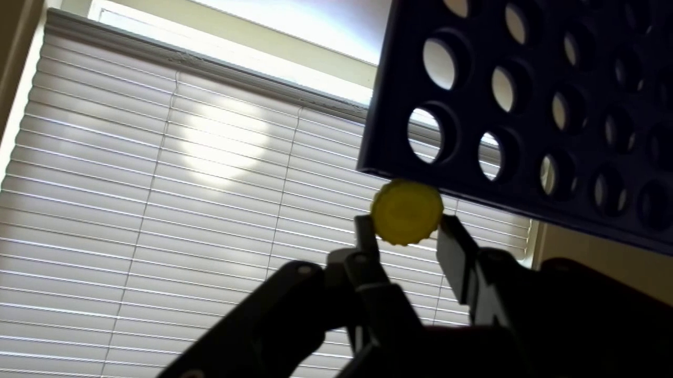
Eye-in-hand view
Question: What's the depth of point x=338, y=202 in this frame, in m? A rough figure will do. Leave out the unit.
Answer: 0.65

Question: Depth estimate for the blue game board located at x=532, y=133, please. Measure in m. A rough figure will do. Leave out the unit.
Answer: 0.17

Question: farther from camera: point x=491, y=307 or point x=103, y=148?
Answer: point x=103, y=148

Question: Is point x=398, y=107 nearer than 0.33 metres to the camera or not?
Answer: Yep

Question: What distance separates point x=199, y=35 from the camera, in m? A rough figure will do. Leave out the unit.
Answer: 0.61

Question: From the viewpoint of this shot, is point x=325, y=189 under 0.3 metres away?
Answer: Nope

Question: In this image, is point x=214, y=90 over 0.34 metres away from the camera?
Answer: Yep

